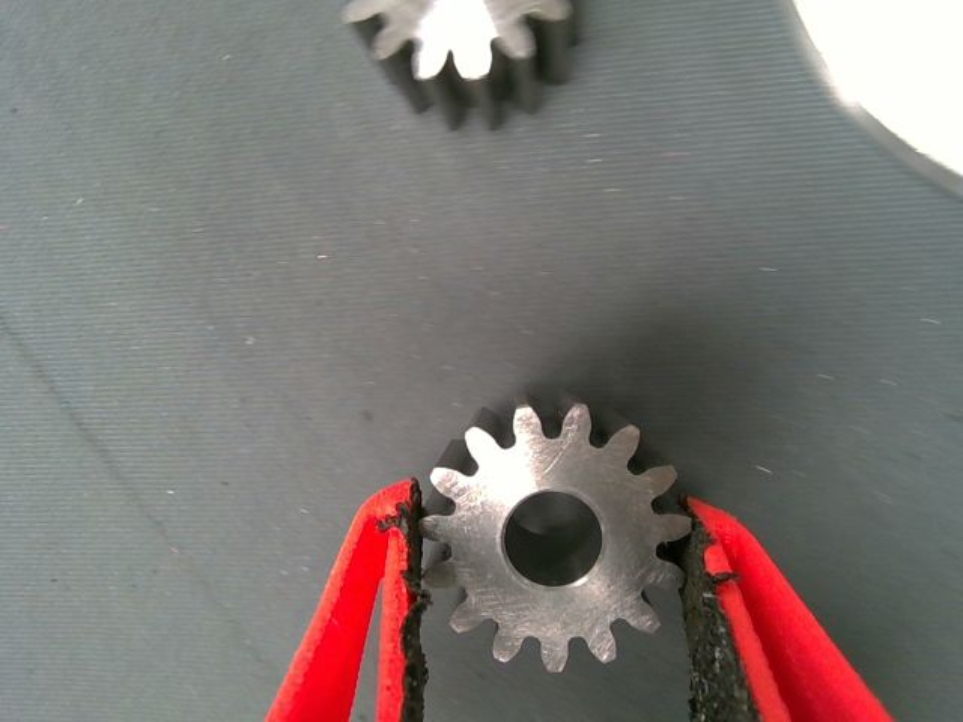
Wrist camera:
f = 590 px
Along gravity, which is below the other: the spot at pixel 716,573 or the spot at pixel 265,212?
The spot at pixel 265,212.
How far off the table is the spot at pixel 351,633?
2.2 inches.
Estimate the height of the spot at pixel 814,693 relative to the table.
2.3 inches.
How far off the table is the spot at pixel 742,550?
1.6 inches.
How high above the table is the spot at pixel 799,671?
2.2 inches.
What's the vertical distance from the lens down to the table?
4.8 inches.
